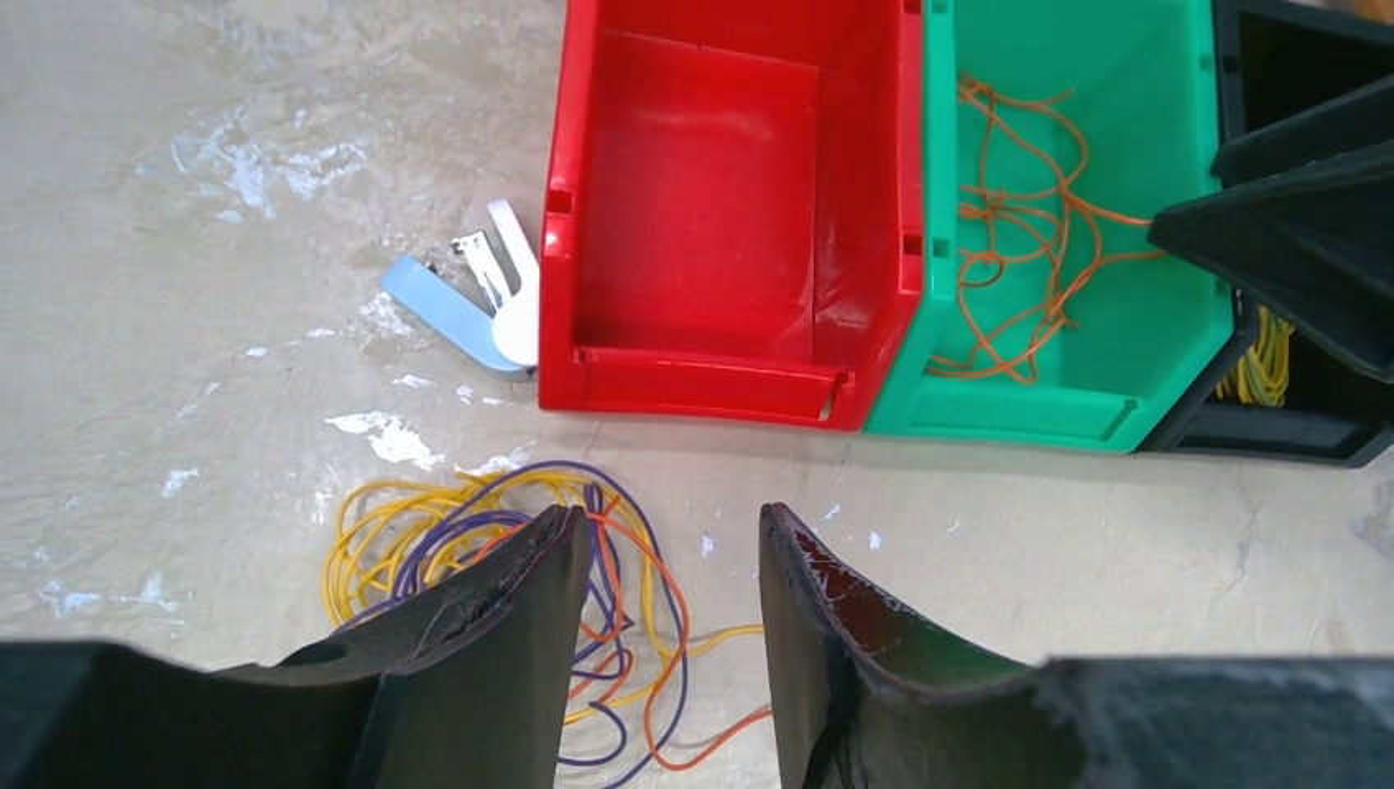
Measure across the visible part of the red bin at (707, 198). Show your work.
Real span ~ 12.0 cm
Edge pixels: (545, 211), (921, 215)
Span in the image = sqrt((921 - 545)**2 + (215 - 211)**2) = 376 px
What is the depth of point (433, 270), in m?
0.259
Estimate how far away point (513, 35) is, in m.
0.295
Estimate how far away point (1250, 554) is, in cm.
33.3
